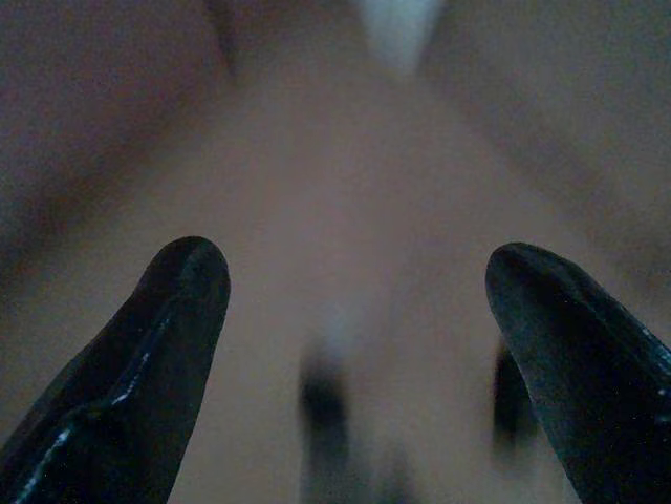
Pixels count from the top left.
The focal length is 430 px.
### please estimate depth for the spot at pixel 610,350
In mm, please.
64 mm

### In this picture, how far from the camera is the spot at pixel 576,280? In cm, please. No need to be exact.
8 cm

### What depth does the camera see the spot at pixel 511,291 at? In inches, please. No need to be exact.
4 in

